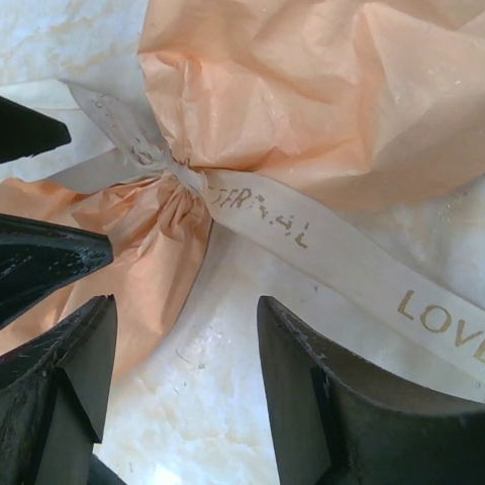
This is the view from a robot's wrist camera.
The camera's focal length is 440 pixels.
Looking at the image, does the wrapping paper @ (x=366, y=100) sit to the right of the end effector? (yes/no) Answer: Yes.
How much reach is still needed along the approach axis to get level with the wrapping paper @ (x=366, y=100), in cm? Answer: Roughly 3.9 cm.
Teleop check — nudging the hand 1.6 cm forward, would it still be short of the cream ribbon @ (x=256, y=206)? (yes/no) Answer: Yes.
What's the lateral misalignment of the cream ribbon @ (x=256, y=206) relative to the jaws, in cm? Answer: Right by 2.5 cm.
